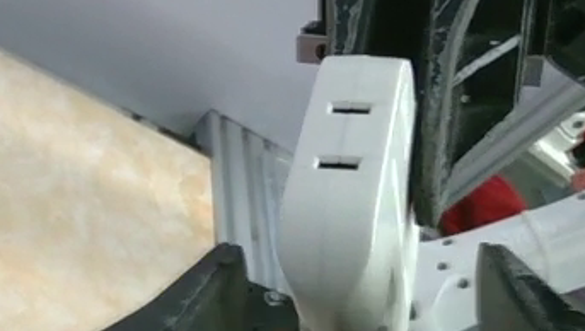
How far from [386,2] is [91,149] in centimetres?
48.3

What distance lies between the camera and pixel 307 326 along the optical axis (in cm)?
13.3

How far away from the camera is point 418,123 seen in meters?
0.163

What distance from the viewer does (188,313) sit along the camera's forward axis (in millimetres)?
104

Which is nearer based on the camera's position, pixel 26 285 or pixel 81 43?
pixel 26 285

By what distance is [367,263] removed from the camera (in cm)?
12.0

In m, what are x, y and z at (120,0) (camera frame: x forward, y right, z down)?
(0.689, -0.155, -0.150)

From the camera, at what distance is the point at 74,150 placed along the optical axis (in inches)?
24.26

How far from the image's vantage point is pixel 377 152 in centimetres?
12.7

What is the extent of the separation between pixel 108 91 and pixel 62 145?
0.154 meters

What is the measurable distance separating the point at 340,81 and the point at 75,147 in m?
0.517

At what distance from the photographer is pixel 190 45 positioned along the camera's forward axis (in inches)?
28.88

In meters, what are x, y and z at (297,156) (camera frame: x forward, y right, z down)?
(0.129, 0.001, -0.002)

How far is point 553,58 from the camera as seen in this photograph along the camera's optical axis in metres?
0.320

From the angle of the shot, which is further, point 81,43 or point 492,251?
point 81,43

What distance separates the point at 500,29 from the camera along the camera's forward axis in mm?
208

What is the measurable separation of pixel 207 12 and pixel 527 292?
0.634 meters

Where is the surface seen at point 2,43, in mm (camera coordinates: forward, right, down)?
(694, -261, -111)

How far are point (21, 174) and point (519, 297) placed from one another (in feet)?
1.679

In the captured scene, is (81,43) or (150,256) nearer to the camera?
(150,256)

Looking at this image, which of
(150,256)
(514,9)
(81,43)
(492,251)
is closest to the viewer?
(492,251)

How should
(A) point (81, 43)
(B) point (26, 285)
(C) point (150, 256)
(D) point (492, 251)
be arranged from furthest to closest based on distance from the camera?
(A) point (81, 43), (C) point (150, 256), (B) point (26, 285), (D) point (492, 251)

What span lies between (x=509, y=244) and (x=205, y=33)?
37.5 centimetres
